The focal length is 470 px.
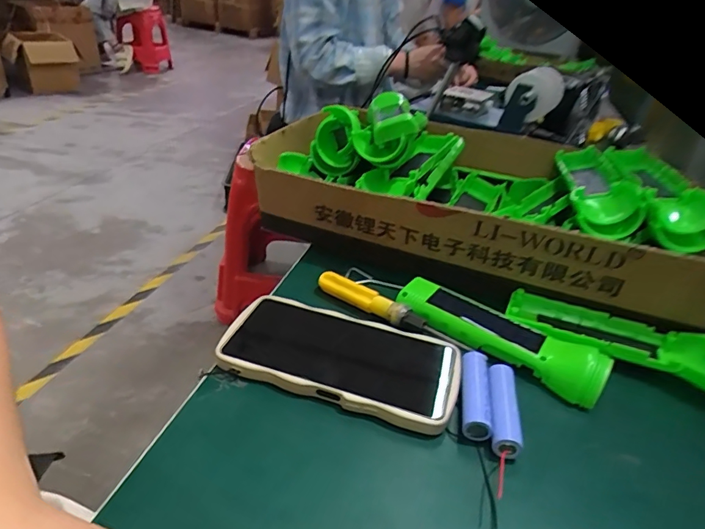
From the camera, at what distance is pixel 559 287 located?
1.297 feet

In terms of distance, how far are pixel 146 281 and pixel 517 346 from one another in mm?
1569

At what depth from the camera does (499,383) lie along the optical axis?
1.047 ft

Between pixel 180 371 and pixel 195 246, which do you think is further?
pixel 195 246

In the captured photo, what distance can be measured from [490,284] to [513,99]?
312mm

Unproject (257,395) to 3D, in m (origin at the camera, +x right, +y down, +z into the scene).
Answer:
(-0.065, 0.090, 0.320)

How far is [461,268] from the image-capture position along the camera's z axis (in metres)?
0.426

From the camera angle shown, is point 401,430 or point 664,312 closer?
point 401,430

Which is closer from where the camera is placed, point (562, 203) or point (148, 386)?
point (562, 203)

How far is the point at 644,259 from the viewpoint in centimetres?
35.3

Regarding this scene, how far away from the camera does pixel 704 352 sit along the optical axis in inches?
14.15

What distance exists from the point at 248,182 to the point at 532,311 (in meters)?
1.005

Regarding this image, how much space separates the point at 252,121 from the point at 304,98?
5.343ft

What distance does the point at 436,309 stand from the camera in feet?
1.253

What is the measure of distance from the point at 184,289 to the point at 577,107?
51.97 inches

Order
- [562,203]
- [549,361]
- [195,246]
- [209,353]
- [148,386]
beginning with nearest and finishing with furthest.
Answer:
[549,361] < [562,203] < [148,386] < [209,353] < [195,246]

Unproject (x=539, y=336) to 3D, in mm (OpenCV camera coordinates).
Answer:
(143, 55, 361)

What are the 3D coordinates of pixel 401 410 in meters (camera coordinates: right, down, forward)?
(0.031, 0.093, 0.298)

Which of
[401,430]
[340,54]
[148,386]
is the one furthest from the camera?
[148,386]

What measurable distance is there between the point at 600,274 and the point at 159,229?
74.76 inches

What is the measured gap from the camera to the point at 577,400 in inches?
12.76

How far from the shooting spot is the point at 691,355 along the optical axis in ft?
1.188

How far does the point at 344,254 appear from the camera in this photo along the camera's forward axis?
1.522 feet
